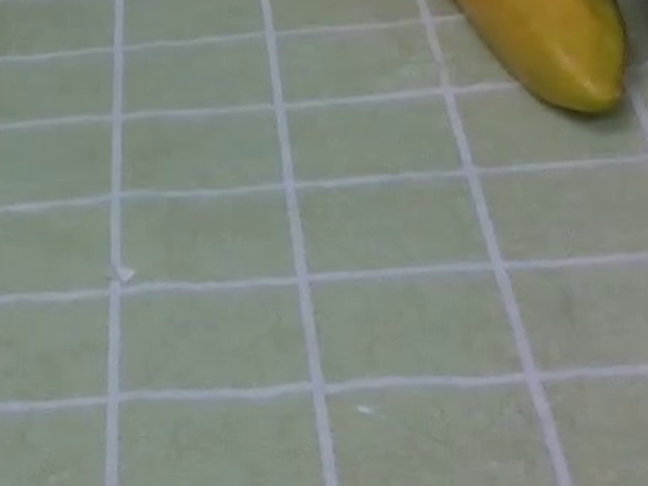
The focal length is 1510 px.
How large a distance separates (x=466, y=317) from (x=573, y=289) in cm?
2.7

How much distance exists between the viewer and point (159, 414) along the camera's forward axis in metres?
0.341

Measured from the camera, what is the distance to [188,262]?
0.382m

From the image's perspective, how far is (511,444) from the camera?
33.5cm

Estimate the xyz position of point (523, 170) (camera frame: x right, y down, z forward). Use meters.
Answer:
(0.051, -0.019, 0.410)

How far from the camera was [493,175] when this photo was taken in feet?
1.342

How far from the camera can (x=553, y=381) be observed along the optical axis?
349 mm

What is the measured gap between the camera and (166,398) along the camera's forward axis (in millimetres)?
345

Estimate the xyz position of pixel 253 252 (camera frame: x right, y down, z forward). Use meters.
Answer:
(-0.018, 0.002, 0.385)

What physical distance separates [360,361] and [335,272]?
0.032m

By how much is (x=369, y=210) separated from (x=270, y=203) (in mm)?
25

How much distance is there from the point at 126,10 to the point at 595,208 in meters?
0.165

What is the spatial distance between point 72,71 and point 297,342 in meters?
0.138

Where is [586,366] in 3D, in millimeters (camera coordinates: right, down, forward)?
(57, 27, 354)

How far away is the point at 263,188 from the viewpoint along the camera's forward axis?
0.406 meters

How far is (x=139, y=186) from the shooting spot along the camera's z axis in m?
0.407

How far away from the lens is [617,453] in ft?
1.096
